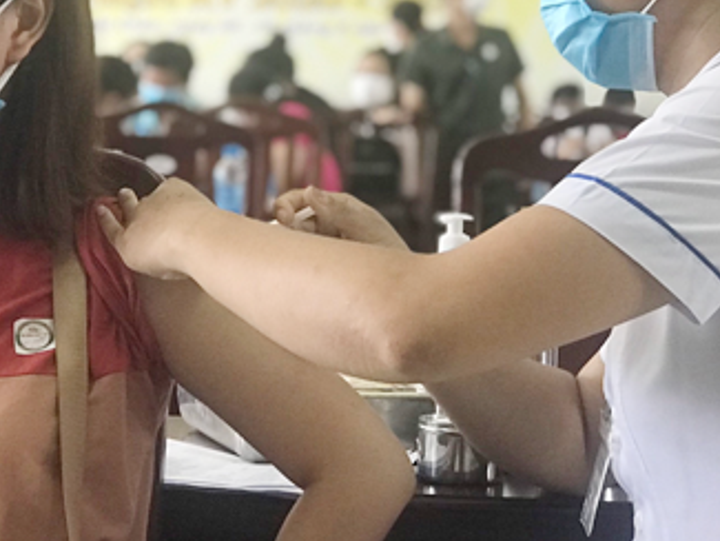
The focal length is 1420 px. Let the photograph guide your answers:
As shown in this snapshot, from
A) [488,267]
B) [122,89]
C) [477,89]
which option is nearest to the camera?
[488,267]

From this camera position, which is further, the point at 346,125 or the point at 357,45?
the point at 357,45

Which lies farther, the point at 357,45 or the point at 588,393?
the point at 357,45

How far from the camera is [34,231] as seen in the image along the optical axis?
112cm

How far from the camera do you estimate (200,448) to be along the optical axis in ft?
4.78

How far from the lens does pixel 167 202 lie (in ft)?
3.49

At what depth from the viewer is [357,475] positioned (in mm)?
1131

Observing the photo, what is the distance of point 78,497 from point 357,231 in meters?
0.34

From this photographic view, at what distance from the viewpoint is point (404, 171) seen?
5.75 m

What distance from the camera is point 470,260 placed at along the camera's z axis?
0.93 metres

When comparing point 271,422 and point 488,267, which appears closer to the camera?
point 488,267

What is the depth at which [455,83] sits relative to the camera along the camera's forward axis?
255 inches

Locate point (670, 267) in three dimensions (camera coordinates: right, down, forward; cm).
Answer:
(20, 0, 95)

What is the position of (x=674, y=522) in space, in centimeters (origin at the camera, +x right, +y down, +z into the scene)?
(23, 19, 109)

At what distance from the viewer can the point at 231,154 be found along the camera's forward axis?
5.12m

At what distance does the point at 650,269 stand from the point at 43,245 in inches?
19.0

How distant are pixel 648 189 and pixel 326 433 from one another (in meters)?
0.34

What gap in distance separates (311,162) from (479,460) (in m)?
2.79

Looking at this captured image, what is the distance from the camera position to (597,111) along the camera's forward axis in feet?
7.56

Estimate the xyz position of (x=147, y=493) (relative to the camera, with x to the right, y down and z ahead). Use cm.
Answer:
(-17, 18, 115)

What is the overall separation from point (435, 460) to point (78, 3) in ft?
1.73

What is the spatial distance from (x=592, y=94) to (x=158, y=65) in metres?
5.10

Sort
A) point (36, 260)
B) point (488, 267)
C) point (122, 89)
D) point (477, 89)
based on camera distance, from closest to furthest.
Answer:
point (488, 267), point (36, 260), point (122, 89), point (477, 89)
